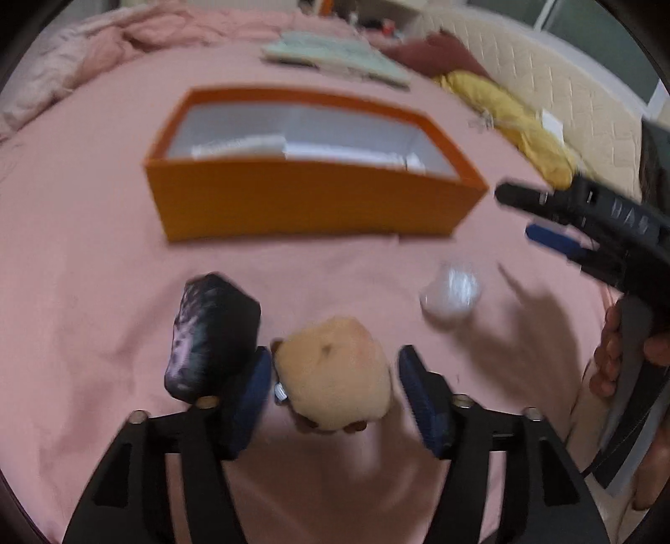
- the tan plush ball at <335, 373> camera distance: 0.103 metres
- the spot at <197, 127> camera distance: 0.188 metres
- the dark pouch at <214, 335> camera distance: 0.106 metres
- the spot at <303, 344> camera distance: 0.110 metres
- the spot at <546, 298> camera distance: 0.220 metres
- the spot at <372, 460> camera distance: 0.109 metres
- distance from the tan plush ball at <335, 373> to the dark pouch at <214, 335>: 0.057 metres
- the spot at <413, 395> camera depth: 0.086 metres
